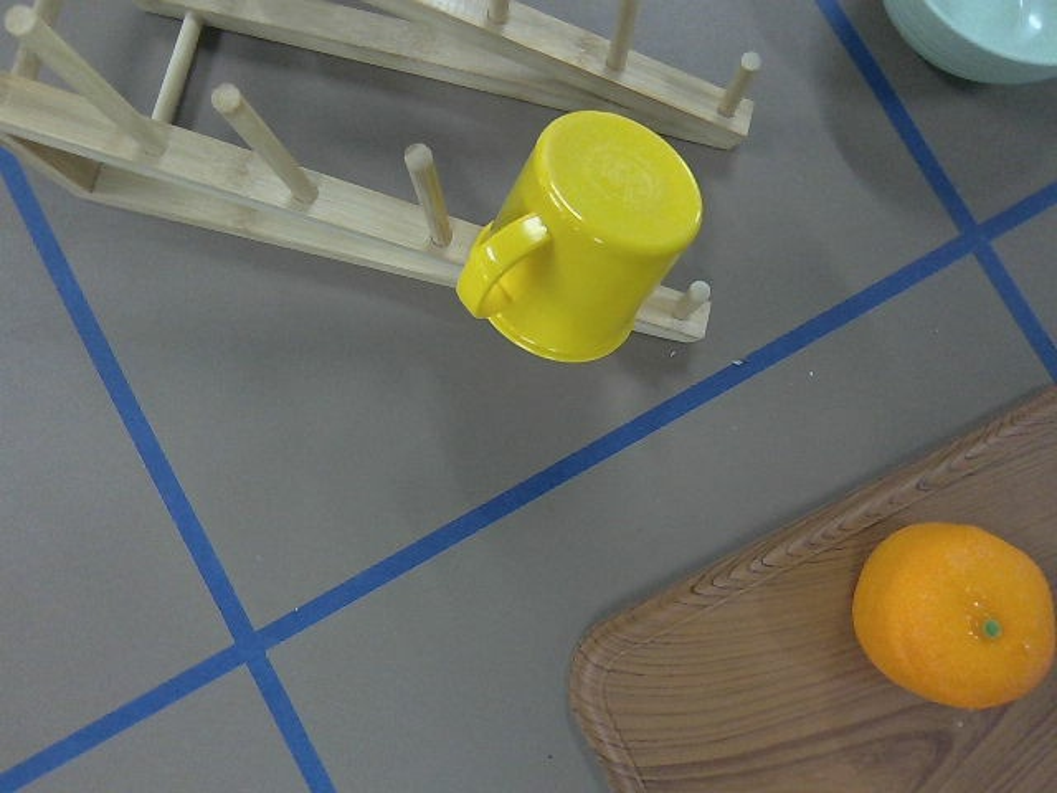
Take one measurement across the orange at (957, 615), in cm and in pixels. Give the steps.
Real size: about 7.0 cm
Opposite edges: (918, 694), (997, 536)
Size in the image = sqrt((997 - 918)^2 + (694 - 536)^2) = 177 px
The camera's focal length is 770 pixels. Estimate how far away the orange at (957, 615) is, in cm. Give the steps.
Distance from the camera = focal length * real size / size in the image = 770 * 7.0 / 177 = 30.5 cm
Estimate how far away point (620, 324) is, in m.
0.301
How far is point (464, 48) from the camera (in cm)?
36.6
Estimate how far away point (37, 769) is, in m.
0.343
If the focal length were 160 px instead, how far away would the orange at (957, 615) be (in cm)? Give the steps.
Distance from the camera = focal length * real size / size in the image = 160 * 7.0 / 177 = 6.3 cm
